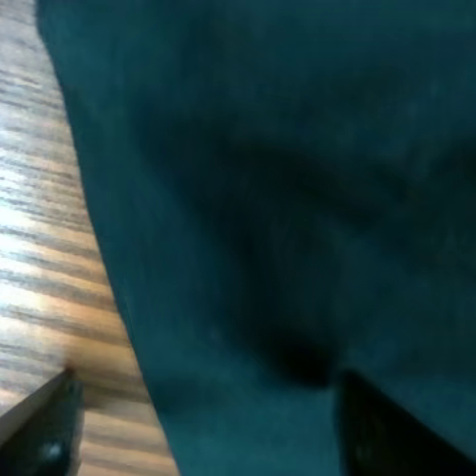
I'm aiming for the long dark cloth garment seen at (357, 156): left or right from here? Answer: right
